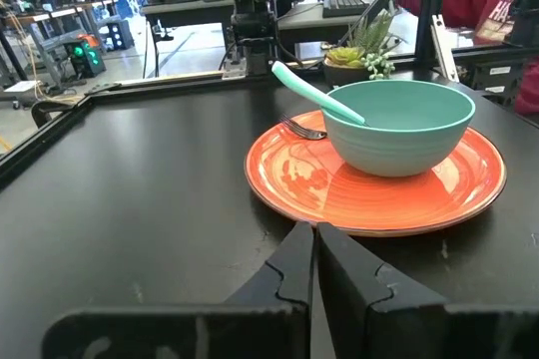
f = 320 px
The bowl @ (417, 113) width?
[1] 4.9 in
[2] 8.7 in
1

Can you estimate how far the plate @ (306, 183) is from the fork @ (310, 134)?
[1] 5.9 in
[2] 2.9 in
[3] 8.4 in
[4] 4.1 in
4

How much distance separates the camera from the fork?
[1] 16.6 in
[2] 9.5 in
1

